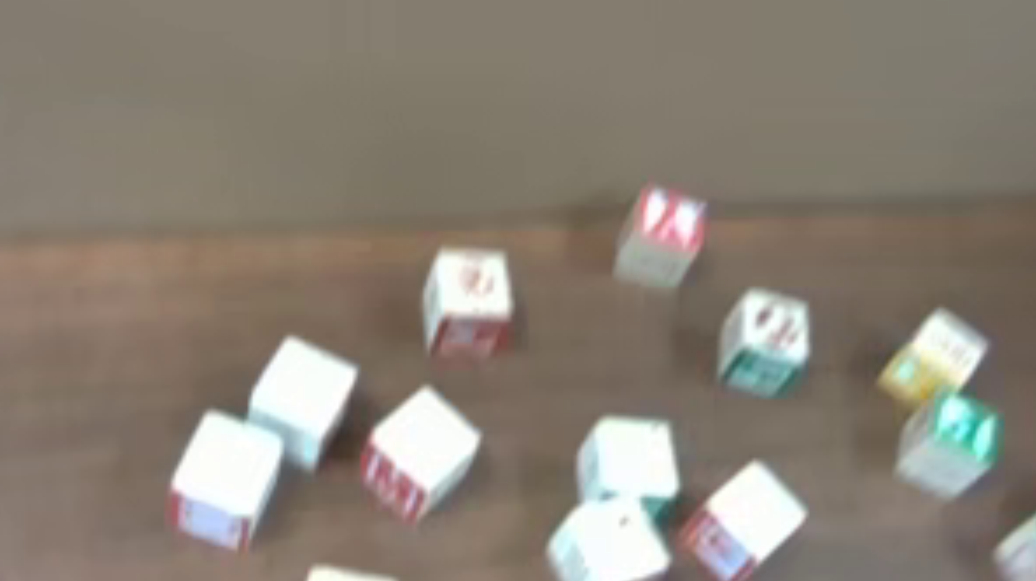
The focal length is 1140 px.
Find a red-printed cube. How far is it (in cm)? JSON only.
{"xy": [740, 526], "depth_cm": 43.0}
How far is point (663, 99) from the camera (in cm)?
50.1
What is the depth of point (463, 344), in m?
0.473
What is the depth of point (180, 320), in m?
0.457
